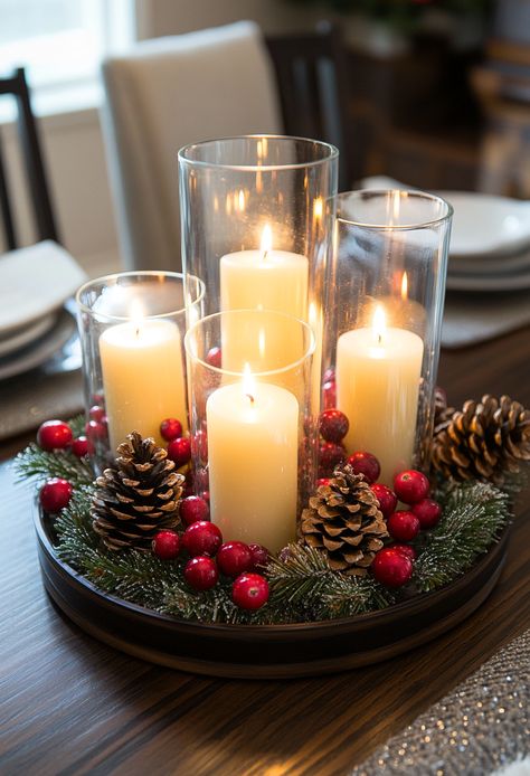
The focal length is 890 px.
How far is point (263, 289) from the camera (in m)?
0.724
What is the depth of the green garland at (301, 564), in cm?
63.9
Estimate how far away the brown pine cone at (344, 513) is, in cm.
63.1
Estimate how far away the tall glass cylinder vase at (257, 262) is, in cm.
71.7
